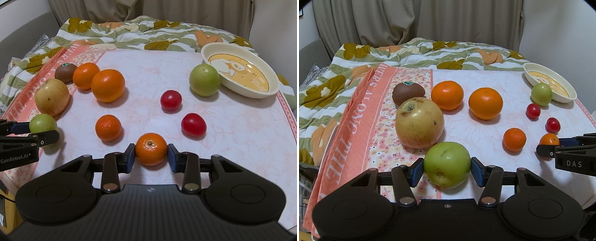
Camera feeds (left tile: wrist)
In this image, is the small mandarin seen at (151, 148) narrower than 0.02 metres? no
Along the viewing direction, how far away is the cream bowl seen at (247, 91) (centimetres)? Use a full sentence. The camera sees the cream bowl seen at (247, 91) at a depth of 19.2 centimetres.
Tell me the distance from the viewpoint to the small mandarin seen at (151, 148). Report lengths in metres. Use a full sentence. The small mandarin seen at (151, 148) is at a depth of 0.130 metres.
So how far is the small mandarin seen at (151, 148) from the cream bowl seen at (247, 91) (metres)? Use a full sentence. The cream bowl seen at (247, 91) lies at a distance from the small mandarin seen at (151, 148) of about 0.189 metres.
